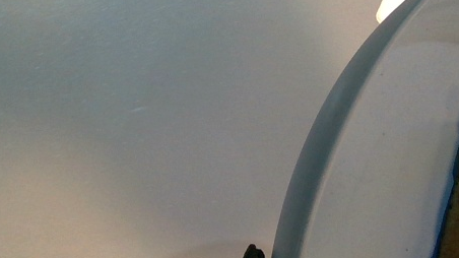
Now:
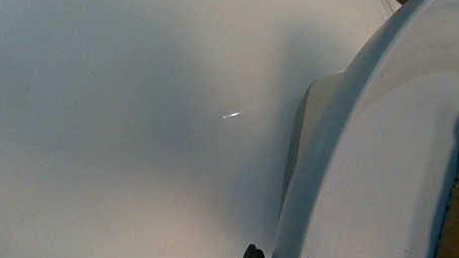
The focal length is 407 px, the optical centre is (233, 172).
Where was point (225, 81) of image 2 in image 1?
out of view
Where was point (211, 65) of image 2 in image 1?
out of view
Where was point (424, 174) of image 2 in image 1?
moved
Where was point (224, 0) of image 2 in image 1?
out of view
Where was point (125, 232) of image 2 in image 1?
out of view
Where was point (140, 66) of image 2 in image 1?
hidden
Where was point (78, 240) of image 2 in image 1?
out of view
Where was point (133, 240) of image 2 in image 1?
out of view
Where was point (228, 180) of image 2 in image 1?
out of view
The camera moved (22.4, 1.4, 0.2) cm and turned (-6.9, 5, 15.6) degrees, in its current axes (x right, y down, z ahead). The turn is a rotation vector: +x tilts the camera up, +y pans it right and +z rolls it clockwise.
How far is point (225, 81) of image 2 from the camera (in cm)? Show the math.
In image 1: out of view, so can't triangulate
Estimated depth ~ 46.8 cm
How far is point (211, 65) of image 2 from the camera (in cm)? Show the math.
In image 1: out of view, so can't triangulate
Estimated depth ~ 45.9 cm
